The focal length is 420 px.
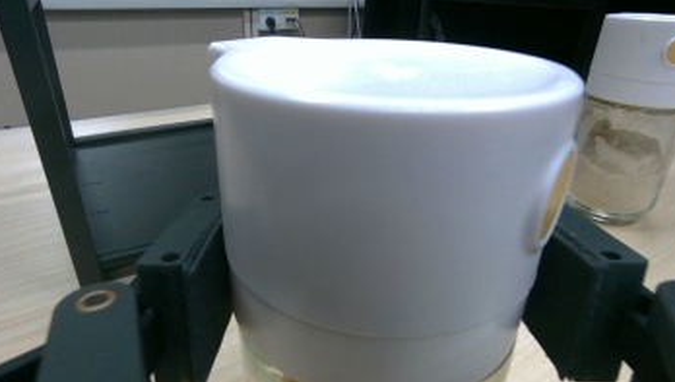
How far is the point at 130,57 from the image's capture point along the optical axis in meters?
1.36

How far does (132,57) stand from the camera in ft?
4.46

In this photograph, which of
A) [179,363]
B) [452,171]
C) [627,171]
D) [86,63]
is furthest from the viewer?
[86,63]

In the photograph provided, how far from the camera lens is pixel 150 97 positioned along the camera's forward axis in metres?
1.44

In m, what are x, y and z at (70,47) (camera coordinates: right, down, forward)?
(-0.807, -0.434, 1.258)

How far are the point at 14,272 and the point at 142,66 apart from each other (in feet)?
4.34

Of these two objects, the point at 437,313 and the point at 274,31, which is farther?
the point at 274,31

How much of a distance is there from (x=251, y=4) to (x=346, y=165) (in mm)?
1603

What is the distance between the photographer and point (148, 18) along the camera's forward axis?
1338 millimetres

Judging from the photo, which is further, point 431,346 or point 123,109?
point 123,109

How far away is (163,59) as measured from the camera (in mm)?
1413

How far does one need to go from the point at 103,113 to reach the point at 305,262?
5.116 feet

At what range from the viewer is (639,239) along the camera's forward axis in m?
0.29

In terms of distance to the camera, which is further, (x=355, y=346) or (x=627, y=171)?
(x=627, y=171)

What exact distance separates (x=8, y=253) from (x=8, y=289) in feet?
0.13

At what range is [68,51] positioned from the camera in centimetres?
126.1

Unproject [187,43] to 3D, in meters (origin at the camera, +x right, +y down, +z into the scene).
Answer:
(-0.515, -0.505, 1.431)

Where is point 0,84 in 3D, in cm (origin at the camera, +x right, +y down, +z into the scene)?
(-98.3, -31.2, 121.5)

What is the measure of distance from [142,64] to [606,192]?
1435 millimetres

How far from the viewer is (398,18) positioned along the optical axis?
1434 mm

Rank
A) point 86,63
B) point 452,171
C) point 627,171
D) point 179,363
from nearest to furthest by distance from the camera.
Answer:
point 452,171 → point 179,363 → point 627,171 → point 86,63

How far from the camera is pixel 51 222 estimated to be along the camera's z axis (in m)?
0.29

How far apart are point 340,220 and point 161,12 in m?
1.53
